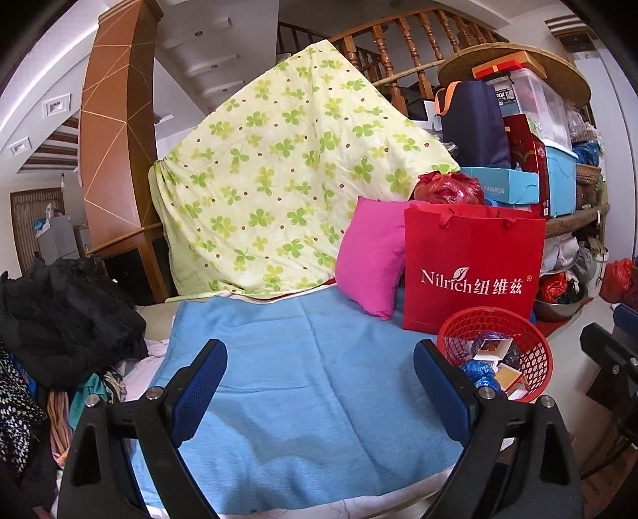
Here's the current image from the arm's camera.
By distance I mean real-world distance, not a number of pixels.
How far are pixel (219, 78) and pixel (446, 436) from each other? Tell me briefly. Answer: About 430.4 cm, straight-line.
Distance of pixel (219, 78) from the lens? Tell me briefly. Answer: Somewhere near 258.5 cm.
Checking: how far is pixel (446, 436) from my camera right now? Tell me briefly. Answer: Estimated at 32.1 cm.
